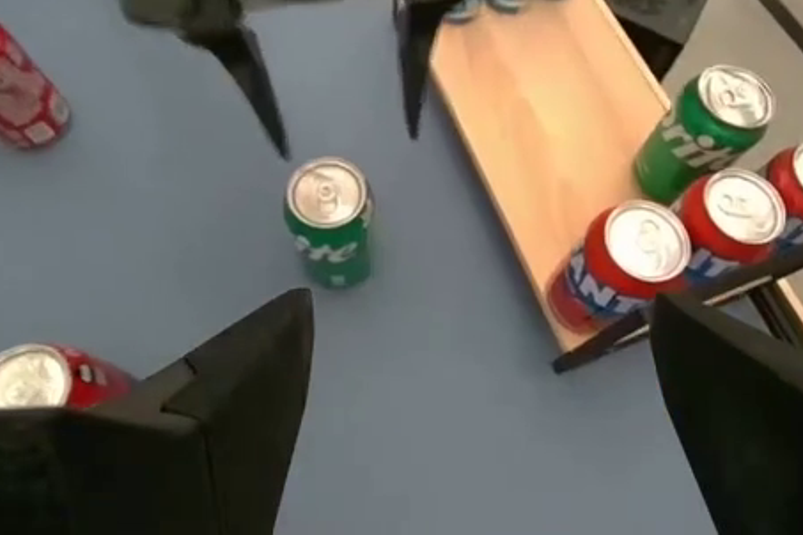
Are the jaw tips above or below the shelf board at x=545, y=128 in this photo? Below
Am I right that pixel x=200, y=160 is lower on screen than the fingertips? No
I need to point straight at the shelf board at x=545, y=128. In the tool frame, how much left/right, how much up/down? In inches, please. Right: 3.5 in; down: 2.1 in
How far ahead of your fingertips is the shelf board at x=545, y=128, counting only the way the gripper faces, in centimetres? 43.2 cm
